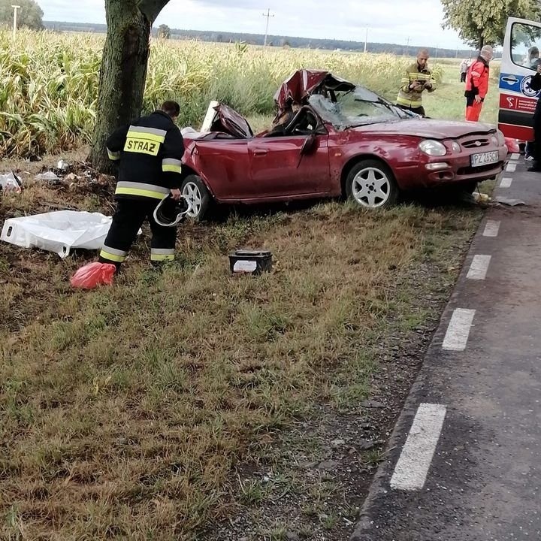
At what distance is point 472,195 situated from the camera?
8703mm

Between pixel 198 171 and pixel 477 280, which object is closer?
pixel 477 280

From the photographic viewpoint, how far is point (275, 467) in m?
3.34

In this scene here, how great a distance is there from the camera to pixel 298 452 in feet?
11.4

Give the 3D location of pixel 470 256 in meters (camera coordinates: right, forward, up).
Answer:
(1.84, 6.53, 0.13)

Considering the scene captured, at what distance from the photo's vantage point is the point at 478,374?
4.23 meters

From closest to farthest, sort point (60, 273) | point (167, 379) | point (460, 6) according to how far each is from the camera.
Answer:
point (167, 379), point (60, 273), point (460, 6)

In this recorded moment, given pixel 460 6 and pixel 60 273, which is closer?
pixel 60 273

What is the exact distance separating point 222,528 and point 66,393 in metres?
1.53

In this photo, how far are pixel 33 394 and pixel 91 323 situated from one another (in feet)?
3.69

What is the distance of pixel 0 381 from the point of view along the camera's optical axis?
13.8 feet

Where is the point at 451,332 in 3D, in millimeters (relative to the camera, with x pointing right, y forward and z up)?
(1237, 4840, -423)

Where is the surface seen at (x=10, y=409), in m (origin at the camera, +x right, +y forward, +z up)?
(-1.40, 3.83, -0.75)

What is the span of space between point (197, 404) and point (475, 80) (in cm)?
1110

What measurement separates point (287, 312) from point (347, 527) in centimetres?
236

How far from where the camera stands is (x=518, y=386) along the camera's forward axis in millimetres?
4078

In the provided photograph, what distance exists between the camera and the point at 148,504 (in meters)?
2.99

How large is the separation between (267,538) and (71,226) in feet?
16.5

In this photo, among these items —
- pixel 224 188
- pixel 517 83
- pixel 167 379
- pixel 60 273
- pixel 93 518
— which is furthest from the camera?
pixel 517 83

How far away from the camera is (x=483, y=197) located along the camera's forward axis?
8.64 m

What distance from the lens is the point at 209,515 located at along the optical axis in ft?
9.73

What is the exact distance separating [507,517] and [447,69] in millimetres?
47983

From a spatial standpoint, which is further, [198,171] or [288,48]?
[288,48]
